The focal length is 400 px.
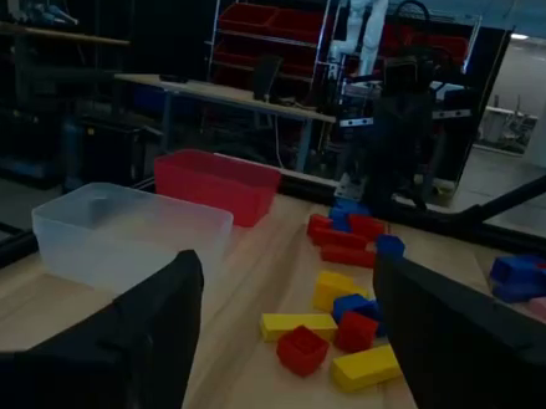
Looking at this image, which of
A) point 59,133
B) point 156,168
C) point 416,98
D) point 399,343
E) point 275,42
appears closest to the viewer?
point 399,343

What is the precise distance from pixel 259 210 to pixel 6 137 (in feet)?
8.807

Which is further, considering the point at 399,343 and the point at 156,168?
the point at 156,168

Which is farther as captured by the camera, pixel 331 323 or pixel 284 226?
pixel 284 226

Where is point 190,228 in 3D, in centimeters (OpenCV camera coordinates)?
(-10.1, 2.9, 48.9)

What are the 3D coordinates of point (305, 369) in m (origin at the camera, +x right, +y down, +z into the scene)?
(0.027, 0.139, 0.339)

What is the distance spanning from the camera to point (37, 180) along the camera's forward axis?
264.1cm

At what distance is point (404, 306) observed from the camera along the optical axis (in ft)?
0.298

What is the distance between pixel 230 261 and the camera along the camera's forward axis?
1.636 ft

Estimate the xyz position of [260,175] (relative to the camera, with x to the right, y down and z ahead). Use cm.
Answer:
(-2.2, -5.0, 69.8)

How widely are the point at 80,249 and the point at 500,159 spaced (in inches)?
169.48

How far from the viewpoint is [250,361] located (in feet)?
1.131

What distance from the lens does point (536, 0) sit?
12.071ft

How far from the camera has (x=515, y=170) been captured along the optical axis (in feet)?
12.401

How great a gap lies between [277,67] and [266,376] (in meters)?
2.698

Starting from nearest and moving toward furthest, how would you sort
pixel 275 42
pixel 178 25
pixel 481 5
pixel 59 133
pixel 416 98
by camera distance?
pixel 416 98, pixel 59 133, pixel 275 42, pixel 178 25, pixel 481 5

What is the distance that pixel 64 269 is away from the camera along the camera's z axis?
39.9 cm

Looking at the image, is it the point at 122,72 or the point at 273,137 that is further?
the point at 122,72

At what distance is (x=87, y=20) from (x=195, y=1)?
1.011m

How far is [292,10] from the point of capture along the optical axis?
3.085 metres

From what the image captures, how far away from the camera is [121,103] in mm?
3391

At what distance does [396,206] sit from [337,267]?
10.51 inches

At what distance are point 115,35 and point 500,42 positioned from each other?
10.331 ft
